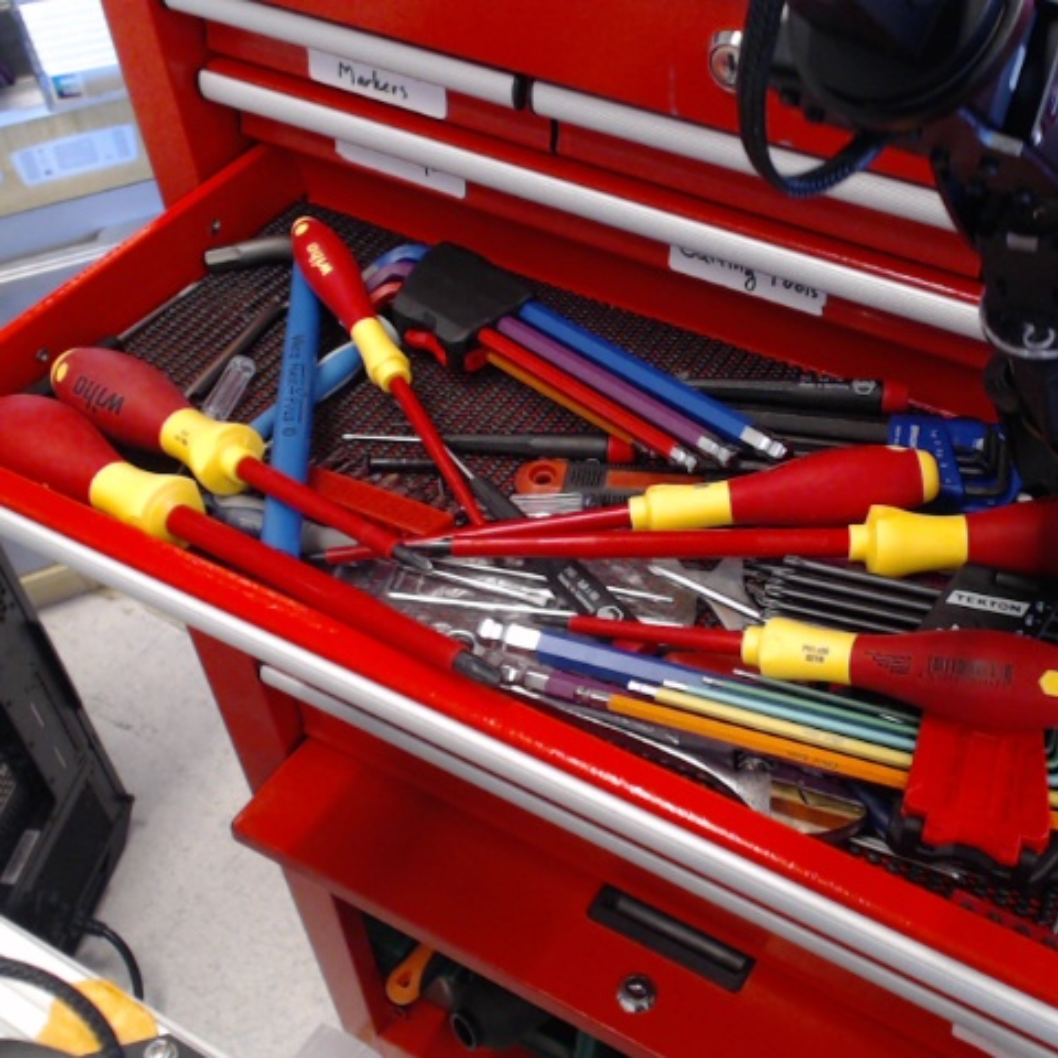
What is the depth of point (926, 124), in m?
0.25
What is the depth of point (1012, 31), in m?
0.24
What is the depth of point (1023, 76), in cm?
28.3
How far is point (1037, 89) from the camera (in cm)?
28.1
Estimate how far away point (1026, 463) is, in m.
0.47
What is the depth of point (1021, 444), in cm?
45.7
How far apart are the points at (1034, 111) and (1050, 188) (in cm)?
2.2
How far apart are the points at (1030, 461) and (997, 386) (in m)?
0.04
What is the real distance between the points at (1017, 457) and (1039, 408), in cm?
7.9
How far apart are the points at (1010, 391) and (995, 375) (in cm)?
0.7
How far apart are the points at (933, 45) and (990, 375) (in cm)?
20.4
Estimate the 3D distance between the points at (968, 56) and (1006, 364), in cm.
20.1
